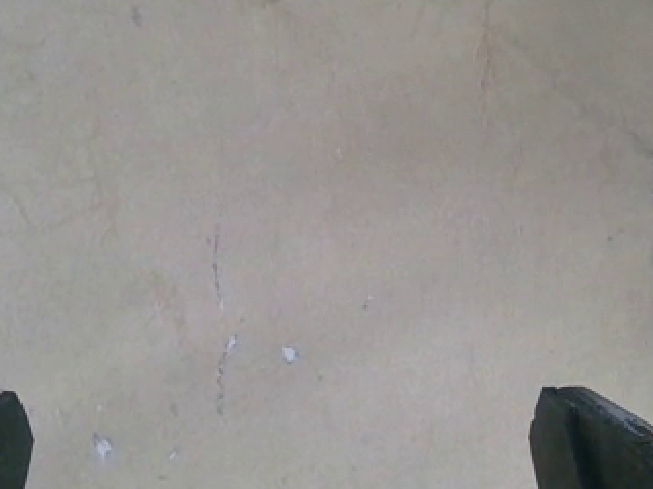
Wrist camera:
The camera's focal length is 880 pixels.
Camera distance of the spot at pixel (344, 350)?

31.9 cm, roughly.

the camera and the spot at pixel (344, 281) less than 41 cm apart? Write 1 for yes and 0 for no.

1

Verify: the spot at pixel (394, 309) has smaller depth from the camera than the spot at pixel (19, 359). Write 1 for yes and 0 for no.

0

